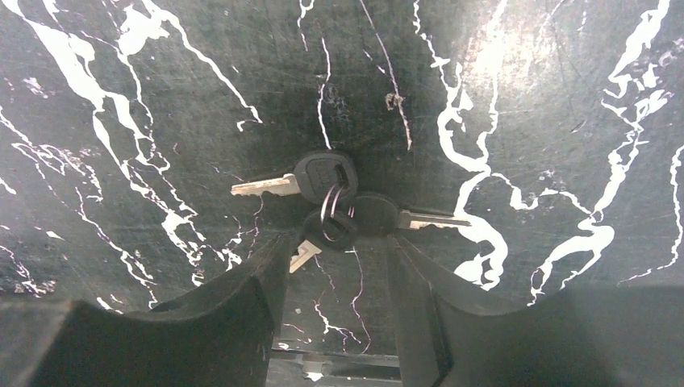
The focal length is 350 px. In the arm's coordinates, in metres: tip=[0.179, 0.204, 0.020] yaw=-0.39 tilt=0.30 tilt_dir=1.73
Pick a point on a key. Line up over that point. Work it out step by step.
Key: at (338, 226)
Where the gripper would land: (339, 236)
Gap right in the image ≈ 0.000 m
Gap up in the image ≈ 0.006 m
Image right, in the arm's axes = (cos(yaw), sin(yaw)) = (cos(-0.39), sin(-0.39)) = (0.925, -0.380)
Image up, in the arm's axes = (-sin(yaw), cos(yaw)) = (0.380, 0.925)
Move = gap right × image right + gap up × image up = 0.000 × (0.925, -0.380) + 0.006 × (0.380, 0.925) = (0.002, 0.006) m
New position = tip + move = (0.179, 0.204) + (0.002, 0.006) = (0.181, 0.210) m
Distance to move = √(0.002² + 0.006²) = 0.006 m
Lined up before the move (within 0.02 m)? 0.006 < 0.02, so yes
